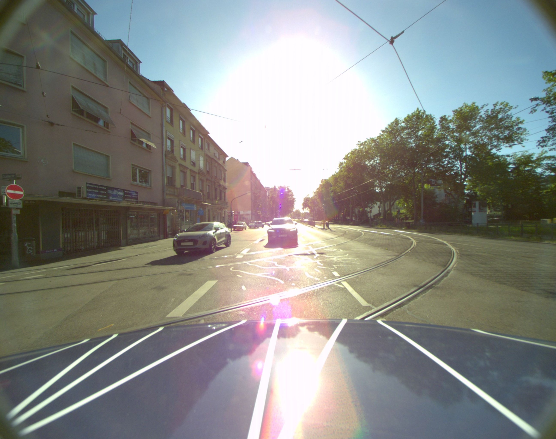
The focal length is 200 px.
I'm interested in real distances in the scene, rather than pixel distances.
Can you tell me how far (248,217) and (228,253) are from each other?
5500 centimetres

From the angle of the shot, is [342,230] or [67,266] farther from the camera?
[342,230]

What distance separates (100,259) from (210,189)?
21187 millimetres

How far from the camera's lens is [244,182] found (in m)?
64.3

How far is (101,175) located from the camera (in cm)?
1238

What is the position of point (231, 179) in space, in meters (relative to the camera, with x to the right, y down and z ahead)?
(-15.83, -13.92, 64.93)

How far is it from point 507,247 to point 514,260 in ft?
11.8

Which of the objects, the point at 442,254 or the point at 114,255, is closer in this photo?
the point at 442,254

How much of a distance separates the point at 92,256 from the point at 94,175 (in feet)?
16.6

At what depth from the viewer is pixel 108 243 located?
1278cm

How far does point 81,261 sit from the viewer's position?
9.34 meters

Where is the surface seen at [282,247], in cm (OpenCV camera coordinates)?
(18, 148, 1106)

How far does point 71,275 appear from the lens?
6521mm

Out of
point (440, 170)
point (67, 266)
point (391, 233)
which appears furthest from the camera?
point (440, 170)

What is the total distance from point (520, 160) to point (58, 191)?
2613 inches

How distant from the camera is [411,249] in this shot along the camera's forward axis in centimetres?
911

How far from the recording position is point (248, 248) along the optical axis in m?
11.5

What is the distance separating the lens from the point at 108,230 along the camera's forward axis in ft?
42.3

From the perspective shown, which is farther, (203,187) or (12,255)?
(203,187)

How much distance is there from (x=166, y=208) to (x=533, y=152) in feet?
206

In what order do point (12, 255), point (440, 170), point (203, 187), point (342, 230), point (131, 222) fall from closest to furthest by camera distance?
point (12, 255)
point (131, 222)
point (342, 230)
point (203, 187)
point (440, 170)

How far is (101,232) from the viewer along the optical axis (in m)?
12.4

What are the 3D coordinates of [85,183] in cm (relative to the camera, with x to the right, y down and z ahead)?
(-1119, -220, 1125)
